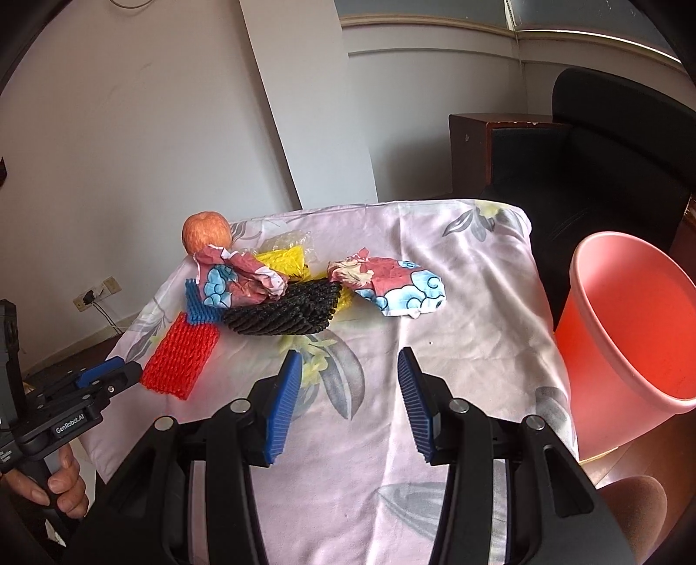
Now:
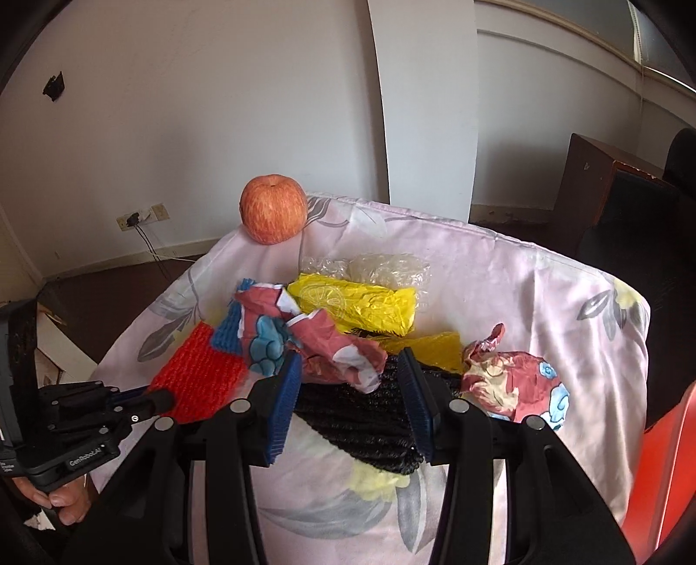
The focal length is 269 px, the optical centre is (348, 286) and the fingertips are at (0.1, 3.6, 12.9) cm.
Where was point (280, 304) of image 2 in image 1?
[223, 255]
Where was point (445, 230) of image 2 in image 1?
[328, 215]
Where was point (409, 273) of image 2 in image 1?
[296, 239]
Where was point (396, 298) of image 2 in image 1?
[290, 252]
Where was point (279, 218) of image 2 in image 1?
[211, 239]
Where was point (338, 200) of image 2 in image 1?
[252, 220]
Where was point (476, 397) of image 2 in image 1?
[341, 281]
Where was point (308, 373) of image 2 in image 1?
[241, 296]
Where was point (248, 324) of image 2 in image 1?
[202, 276]
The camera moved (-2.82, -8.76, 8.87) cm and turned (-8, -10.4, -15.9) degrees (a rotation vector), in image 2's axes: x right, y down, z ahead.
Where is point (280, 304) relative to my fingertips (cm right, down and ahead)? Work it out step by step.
Match in image 1: (223, 255)
Lens distortion: too large to triangulate
Estimated depth ≈ 14.5 cm
Right of the camera = (x - centre x) * depth / focal length = (280 - 348) * 14.5 / 269 = -3.7 cm
Down from the camera = (y - centre y) * depth / focal length = (304 - 286) * 14.5 / 269 = 1.0 cm
From the fingertips = (right, down, depth) - fingertips = (-3.7, 1.0, 14.5) - (0.1, 3.6, 12.9) = (-3.8, -2.6, 1.6) cm
Would closing now pinch that exact spot? no
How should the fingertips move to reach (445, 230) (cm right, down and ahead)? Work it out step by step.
Match in image 1: (328, 215)
Lens distortion: small
Corrected for the turn = (328, 215) rotated by (8, 10.4, 15.9) degrees = (404, 176)
Shift in y = 176 - 230 = -54 px
Pixels from centre = 176 - 286 = -110 px
Depth = (focal length * move down - pixels from centre * move ahead) / shift = (269 * (-8.76) - (-110) * 8.87) / (-54) = (-2356.44 - (-975.7)) / (-54) = -1380.74 / (-54) = 25.6 cm
Right of the camera ≈ 9.8 cm
Down from the camera ≈ -5.7 cm
From the fingertips = (right, down, depth) - fingertips = (9.8, -5.7, 25.6) - (0.1, 3.6, 12.9) = (9.7, -9.3, 12.7) cm
Would closing now pinch that exact spot? no
